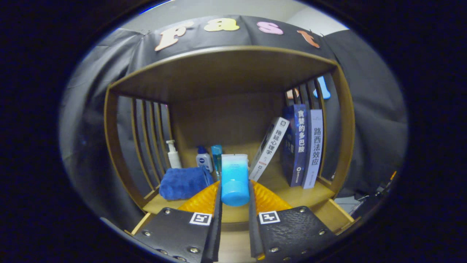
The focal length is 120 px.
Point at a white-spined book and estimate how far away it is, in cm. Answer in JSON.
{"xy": [269, 147], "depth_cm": 34.9}
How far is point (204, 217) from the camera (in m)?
0.061
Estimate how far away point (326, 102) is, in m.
0.558
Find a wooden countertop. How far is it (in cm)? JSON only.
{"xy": [292, 195], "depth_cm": 26.0}
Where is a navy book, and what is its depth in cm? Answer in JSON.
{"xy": [297, 144], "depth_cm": 28.5}
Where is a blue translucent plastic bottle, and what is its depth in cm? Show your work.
Position in the image: (235, 179)
Edge pixels: (221, 180), (249, 180)
Size in pixels = 249 - 221 = 28 px
Actual size ≈ 3.3 cm
Depth = focal length · actual size / size in pixels = 120 · 3.3 / 28 = 14.1 cm
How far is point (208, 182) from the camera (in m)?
0.315
